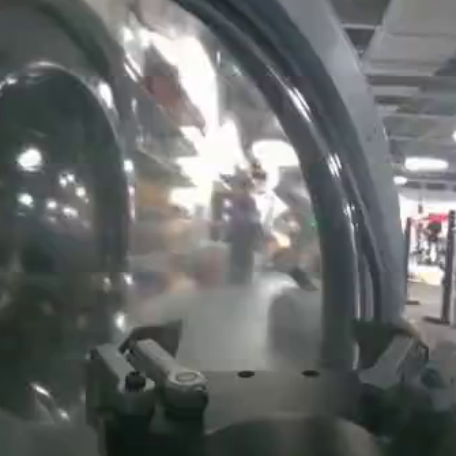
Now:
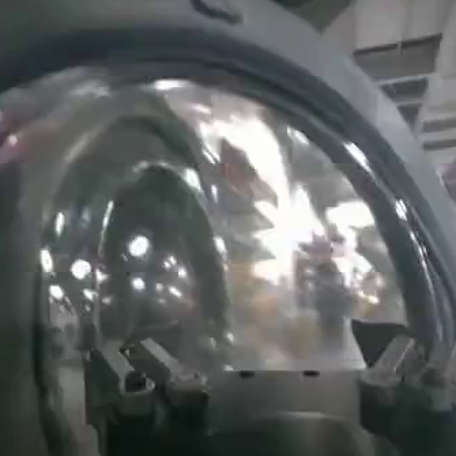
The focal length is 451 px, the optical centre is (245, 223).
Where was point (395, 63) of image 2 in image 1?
[347, 7]
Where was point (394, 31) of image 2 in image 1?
out of view
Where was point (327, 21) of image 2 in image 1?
out of view
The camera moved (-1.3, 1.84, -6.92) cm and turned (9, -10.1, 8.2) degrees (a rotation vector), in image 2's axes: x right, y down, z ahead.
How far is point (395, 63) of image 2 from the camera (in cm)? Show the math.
Same point in image 1: (347, 7)
Lens distortion: small
With the camera's turn undone = (347, 7) rotated by (-9, 10.1, -8.2) degrees = (398, 63)
Disparity in x = 398 − 395 = 3 px, too small to triangulate
Estimated depth ≈ 611.6 cm
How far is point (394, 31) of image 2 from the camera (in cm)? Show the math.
Same point in image 1: out of view, so can't triangulate
Estimated depth ≈ 544.4 cm
